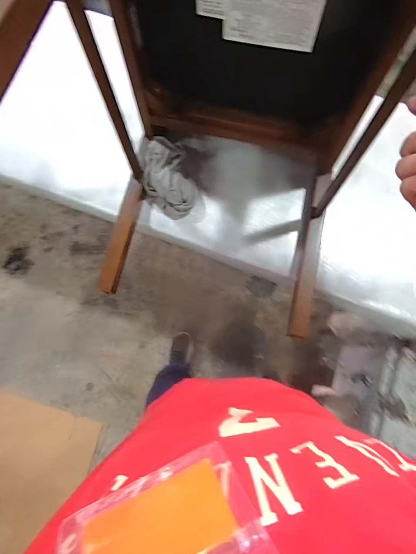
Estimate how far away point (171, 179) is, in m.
0.706
